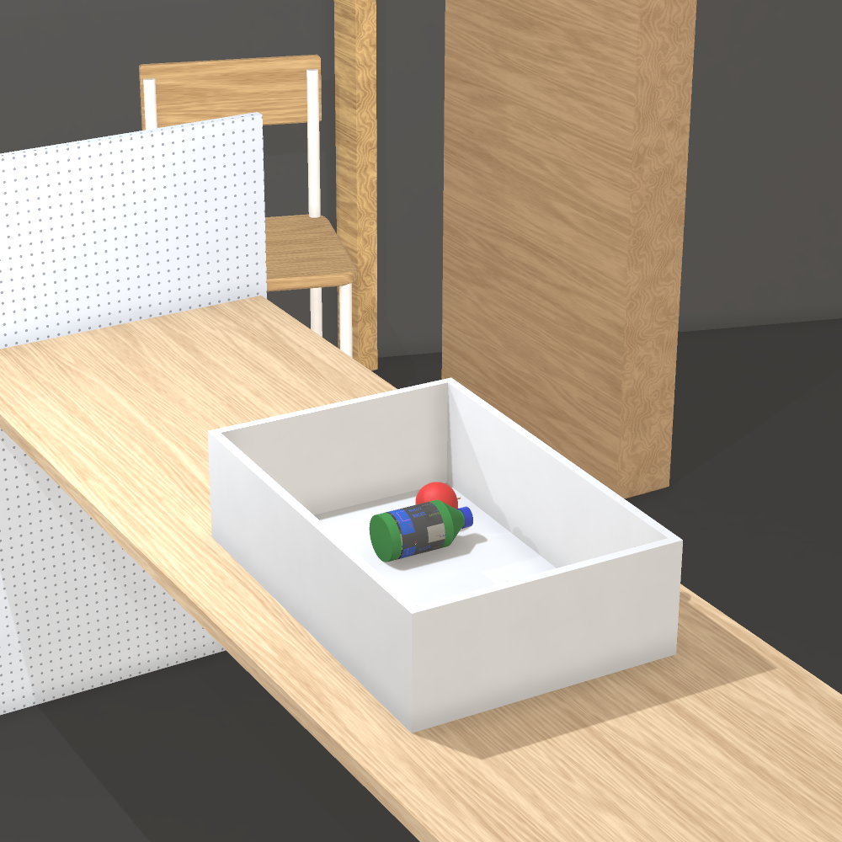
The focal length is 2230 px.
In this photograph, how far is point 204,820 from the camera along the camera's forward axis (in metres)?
3.851

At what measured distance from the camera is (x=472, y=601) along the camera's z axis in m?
2.736

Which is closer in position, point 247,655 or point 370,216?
point 247,655

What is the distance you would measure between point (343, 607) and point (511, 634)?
23.0cm

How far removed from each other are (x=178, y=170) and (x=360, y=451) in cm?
87.0

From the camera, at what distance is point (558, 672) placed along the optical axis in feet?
9.355

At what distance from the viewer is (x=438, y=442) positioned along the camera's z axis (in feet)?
11.040

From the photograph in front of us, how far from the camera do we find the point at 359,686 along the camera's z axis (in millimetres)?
2866

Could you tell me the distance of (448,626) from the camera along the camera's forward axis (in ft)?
8.961

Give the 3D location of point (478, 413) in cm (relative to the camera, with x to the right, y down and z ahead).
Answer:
(8.5, -1.0, 326.6)

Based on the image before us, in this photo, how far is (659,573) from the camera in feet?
9.433

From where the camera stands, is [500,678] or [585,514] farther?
[585,514]

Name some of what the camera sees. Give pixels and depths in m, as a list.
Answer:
- bottle (417, 529): 3.147 m

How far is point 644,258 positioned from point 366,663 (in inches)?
82.52

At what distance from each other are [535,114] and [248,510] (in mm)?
2054

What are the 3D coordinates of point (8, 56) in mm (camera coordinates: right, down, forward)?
(-961, -849, 5193)

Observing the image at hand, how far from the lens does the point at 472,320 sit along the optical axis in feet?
17.558

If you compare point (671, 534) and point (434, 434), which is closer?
point (671, 534)
